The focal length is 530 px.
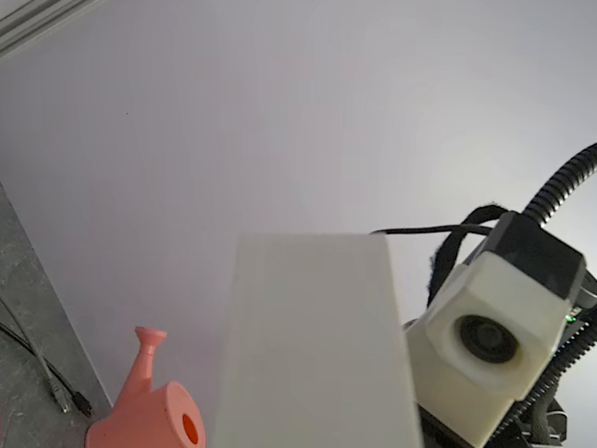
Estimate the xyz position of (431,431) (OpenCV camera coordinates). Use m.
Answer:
(0.053, 0.078, 0.209)

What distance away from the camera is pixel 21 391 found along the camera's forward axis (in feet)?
1.932

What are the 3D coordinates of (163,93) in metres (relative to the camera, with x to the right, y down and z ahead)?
(-0.212, -0.190, 0.840)

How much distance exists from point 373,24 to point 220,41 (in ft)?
0.786

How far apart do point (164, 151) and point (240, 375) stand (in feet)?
2.614

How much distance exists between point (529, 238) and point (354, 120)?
681 mm

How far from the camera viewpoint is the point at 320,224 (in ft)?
2.746

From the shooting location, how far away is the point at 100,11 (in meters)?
0.840

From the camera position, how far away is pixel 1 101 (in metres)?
0.834

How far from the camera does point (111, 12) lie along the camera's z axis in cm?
84.0

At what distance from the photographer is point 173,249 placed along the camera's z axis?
32.98 inches

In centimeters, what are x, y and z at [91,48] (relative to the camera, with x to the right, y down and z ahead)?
(-32.5, -25.7, 84.0)

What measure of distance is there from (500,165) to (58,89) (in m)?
0.701

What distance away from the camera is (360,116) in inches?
32.87

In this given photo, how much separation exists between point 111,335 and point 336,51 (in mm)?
545

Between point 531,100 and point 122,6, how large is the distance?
651 millimetres

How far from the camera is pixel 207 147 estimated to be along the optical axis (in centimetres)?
84.0

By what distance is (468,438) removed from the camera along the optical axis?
0.205m
